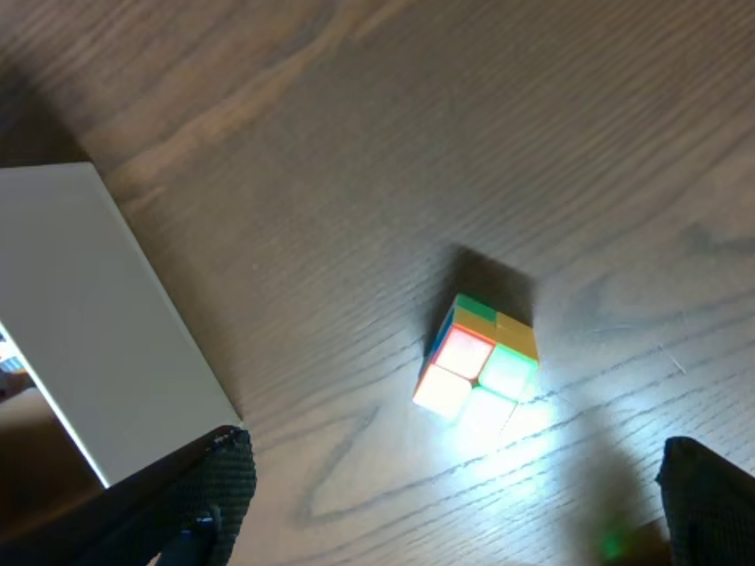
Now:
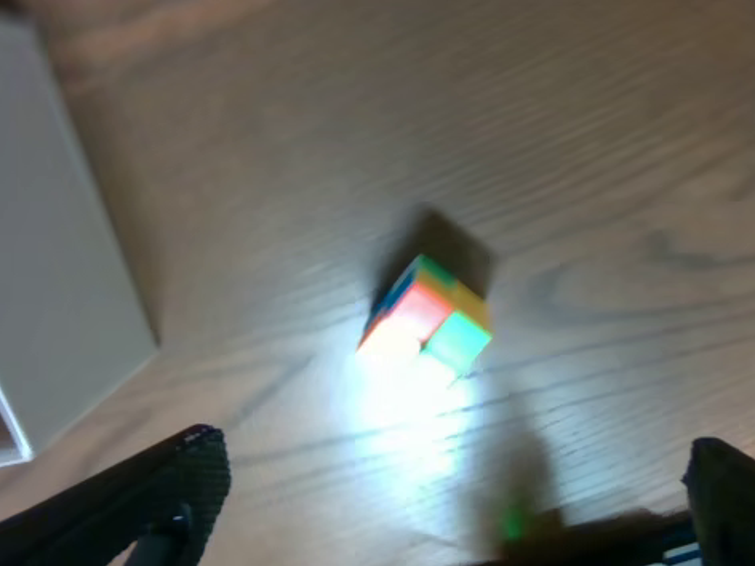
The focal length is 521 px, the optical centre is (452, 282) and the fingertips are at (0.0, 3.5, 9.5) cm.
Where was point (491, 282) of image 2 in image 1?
[534, 307]
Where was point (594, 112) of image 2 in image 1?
[600, 122]
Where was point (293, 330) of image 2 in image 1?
[356, 384]
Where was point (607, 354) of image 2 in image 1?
[670, 356]
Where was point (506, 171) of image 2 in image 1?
[526, 197]
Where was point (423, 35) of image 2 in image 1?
[419, 90]
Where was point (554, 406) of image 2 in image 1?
[626, 418]
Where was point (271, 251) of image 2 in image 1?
[322, 315]
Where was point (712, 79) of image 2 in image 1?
[716, 61]
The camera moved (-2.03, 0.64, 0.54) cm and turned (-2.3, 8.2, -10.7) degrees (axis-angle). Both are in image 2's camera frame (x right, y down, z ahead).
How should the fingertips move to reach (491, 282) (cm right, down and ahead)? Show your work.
Same point in image 1: (534, 307)
Lens distortion: small
With the camera's turn undone = (534, 307) rotated by (2.3, -8.2, 10.7) degrees = (455, 294)
Parallax in x = 455 − 491 = -36 px
Pixels from centre = 455 − 452 = 3 px
Depth = (focal length × move right − pixels from centre × move ahead) ÷ parallax = (521 × (-2.03) − 3 × 0.54) ÷ (-36) = (-1057.63 − 1.62) ÷ (-36) = -1059.25 ÷ (-36) = 29.4 cm
Right of the camera = (x − centre x) × depth ÷ focal length = (491 − 452) × 29.4 ÷ 521 = 2.2 cm
Down from the camera = (y − centre y) × depth ÷ focal length = (282 − 282) × 29.4 ÷ 521 = 0.0 cm
From the fingertips = (right, down, depth) − fingertips = (2.2, 0.0, 29.4) − (0.0, 3.5, 9.5) = (2.2, -3.5, 19.9) cm
Is that point where the fingertips would close? no
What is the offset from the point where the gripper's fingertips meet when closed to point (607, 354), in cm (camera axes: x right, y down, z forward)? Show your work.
Same point in image 1: (670, 356)
Lens distortion: small
With the camera's turn undone = (670, 356) rotated by (2.3, -8.2, 10.7) degrees = (572, 362)
Parallax in x = 572 − 607 = -35 px
Pixels from centre = 572 − 452 = 120 px
Depth = (focal length × move right − pixels from centre × move ahead) ÷ parallax = (521 × (-2.03) − 120 × 0.54) ÷ (-35) = (-1057.63 − 64.8) ÷ (-35) = -1122.43 ÷ (-35) = 32.1 cm
Right of the camera = (x − centre x) × depth ÷ focal length = (607 − 452) × 32.1 ÷ 521 = 9.5 cm
Down from the camera = (y − centre y) × depth ÷ focal length = (354 − 282) × 32.1 ÷ 521 = 4.4 cm
From the fingertips = (right, down, depth) − fingertips = (9.5, 4.4, 32.1) − (0.0, 3.5, 9.5) = (9.5, 0.9, 22.6) cm
Is that point where the fingertips would close? no
